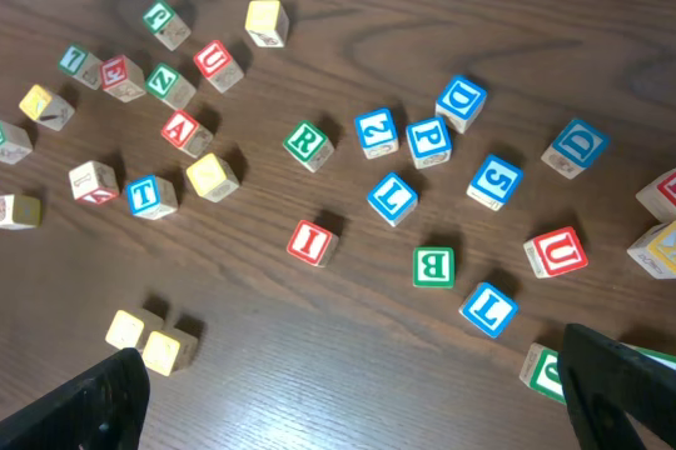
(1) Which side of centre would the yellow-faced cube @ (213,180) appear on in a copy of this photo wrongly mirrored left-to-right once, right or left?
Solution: right
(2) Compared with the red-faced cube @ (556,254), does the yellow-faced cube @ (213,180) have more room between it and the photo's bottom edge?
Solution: yes
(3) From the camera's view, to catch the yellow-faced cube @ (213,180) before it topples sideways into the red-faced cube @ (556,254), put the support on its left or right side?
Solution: right
